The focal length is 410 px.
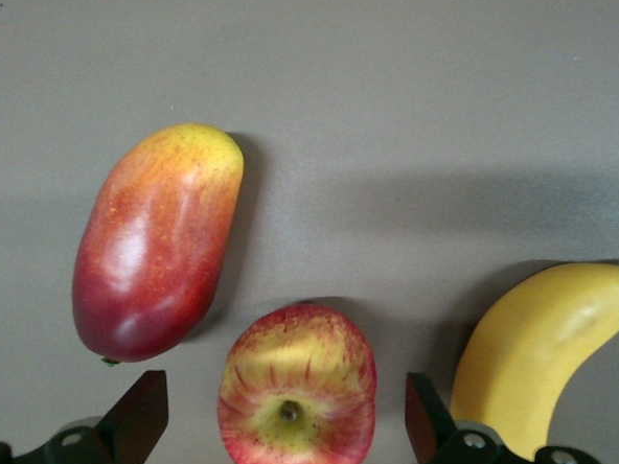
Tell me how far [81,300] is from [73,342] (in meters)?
0.083

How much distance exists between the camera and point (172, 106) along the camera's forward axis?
22.0 cm

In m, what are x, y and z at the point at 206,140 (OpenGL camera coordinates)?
(-0.045, 0.040, -0.176)

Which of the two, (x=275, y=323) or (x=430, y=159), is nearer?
(x=275, y=323)

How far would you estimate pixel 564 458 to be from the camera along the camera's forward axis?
3.69 inches

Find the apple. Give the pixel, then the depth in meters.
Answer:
(297, 395), 0.149 meters

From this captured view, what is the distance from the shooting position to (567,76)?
18.6 cm

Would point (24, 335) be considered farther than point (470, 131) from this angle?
Yes

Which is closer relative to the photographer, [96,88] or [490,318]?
[490,318]

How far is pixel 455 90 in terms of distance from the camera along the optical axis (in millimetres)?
194

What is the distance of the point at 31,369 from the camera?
245mm

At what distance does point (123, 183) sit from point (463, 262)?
161 mm

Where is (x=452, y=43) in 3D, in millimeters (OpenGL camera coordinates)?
(68, 90, -194)

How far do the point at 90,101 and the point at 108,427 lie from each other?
18.4cm

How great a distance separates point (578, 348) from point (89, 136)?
26.4cm

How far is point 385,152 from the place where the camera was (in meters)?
0.202

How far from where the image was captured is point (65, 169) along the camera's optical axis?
233 mm

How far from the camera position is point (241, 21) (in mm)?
211
